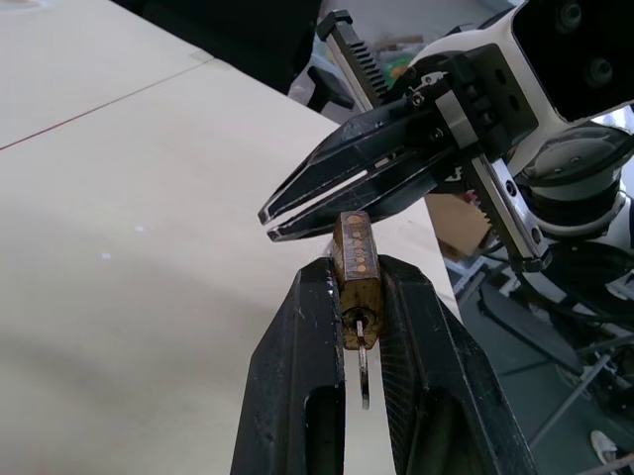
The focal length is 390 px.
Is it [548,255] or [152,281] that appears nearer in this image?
[548,255]

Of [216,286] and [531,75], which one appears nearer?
[531,75]

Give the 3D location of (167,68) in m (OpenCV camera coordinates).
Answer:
(-0.184, -0.210, 0.477)

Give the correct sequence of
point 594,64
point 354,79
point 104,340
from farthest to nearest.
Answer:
1. point 104,340
2. point 354,79
3. point 594,64

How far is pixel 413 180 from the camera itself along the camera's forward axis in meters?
0.132

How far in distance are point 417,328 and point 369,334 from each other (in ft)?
0.079

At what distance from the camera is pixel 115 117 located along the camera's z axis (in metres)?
0.333

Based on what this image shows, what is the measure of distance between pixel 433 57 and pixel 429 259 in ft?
0.990

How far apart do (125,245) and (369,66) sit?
0.568 feet

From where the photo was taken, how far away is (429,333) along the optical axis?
6.6cm

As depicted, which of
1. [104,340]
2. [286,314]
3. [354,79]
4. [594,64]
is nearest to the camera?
[286,314]

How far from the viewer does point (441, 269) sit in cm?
41.6

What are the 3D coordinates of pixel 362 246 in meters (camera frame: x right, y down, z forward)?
(0.011, 0.002, 0.096)

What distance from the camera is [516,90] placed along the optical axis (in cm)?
12.6

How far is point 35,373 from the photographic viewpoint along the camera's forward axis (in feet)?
0.506

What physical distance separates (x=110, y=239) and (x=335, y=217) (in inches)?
6.66

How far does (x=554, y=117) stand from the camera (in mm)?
123

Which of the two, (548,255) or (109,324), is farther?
(109,324)

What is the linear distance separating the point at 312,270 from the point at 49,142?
0.885ft

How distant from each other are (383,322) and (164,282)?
17.1 cm

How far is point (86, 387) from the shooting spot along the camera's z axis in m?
0.160

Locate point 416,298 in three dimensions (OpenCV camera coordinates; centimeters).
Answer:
(1.9, 1.1, 7.5)

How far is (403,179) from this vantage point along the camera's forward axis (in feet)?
0.425
